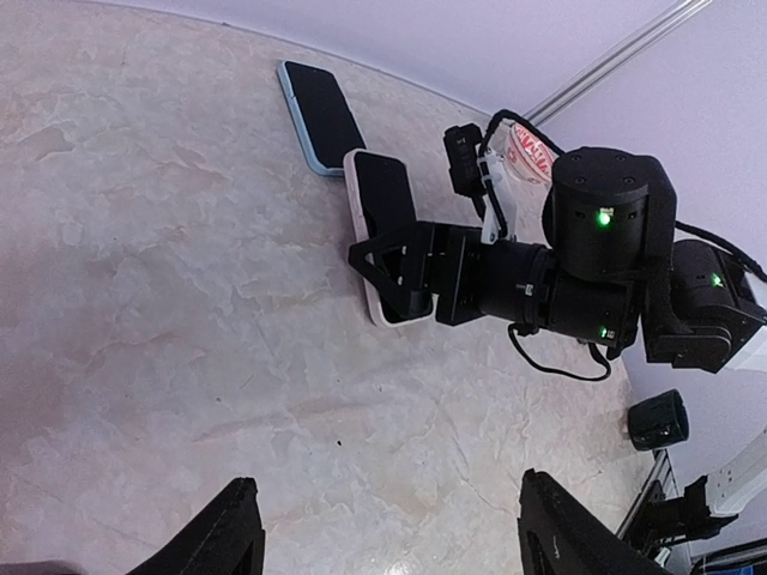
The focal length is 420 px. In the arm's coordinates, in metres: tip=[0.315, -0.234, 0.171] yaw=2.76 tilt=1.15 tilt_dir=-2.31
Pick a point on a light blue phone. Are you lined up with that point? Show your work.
Light blue phone: at (321, 116)
Going straight down, the gripper lands at: (210, 505)
Gap right in the picture: about 0.034 m
Gap up in the picture: about 0.348 m
Picture right, in the arm's axes = (cos(yaw), sin(yaw)) = (cos(2.76), sin(2.76)) = (-0.928, 0.372)
Picture up, in the arm's axes = (-sin(yaw), cos(yaw)) = (-0.372, -0.928)
Move = gap right * picture right + gap up * picture up = 0.034 * (-0.928, 0.372) + 0.348 * (-0.372, -0.928) = (-0.161, -0.310) m
New position = tip + move = (0.315, -0.234) + (-0.161, -0.310) = (0.154, -0.544) m
Distance to move = sqrt((-0.161)^2 + (-0.310)^2) = 0.349 m
Lined up (within 0.02 m)? 0.349 >= 0.02, so no
